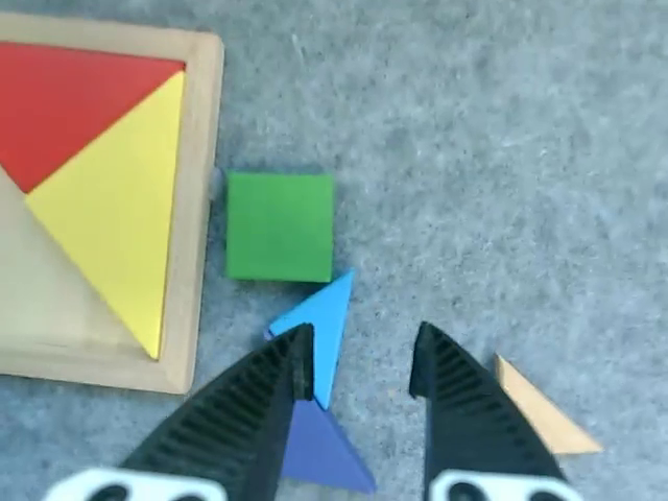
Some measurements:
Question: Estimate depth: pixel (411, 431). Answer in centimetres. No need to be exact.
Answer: 17cm

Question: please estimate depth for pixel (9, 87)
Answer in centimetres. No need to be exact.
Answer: 16cm

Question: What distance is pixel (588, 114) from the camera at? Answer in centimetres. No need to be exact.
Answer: 17cm

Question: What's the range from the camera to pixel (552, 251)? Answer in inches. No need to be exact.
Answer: 7in

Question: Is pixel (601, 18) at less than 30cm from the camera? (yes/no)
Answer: yes

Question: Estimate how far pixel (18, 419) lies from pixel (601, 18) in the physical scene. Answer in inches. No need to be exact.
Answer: 10in

